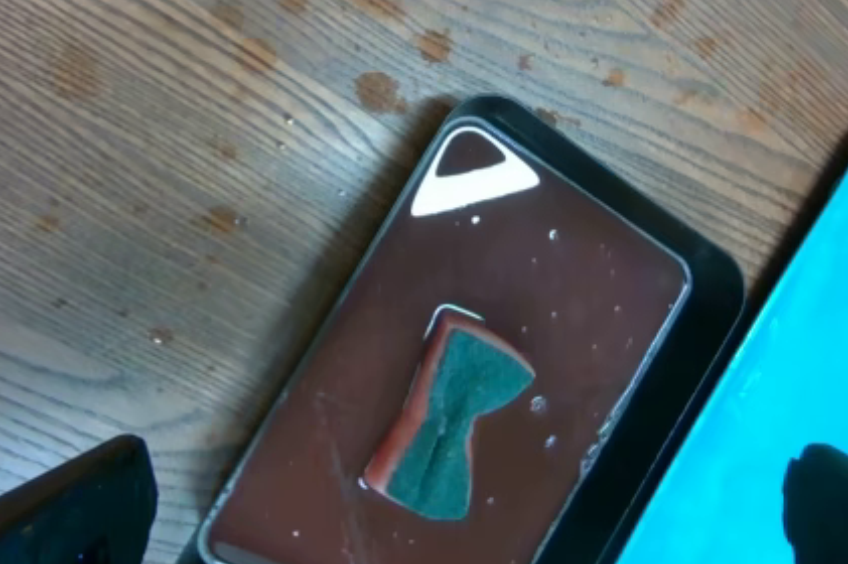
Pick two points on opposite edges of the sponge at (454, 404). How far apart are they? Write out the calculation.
Actual span: about 9.8 cm
Edge pixels: (404, 506), (491, 331)
Span in pixels = sqrt((491 - 404)^2 + (506 - 331)^2) = 195 px
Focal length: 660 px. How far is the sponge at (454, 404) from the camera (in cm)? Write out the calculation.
Depth = focal length * actual span / span in pixels = 660 * 9.8 / 195 = 33.2 cm
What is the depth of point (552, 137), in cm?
33.8
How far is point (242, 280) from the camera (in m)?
0.308
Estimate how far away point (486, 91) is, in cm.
33.2
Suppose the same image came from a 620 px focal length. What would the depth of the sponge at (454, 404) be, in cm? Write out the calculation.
Depth = focal length * actual span / span in pixels = 620 * 9.8 / 195 = 31.2 cm
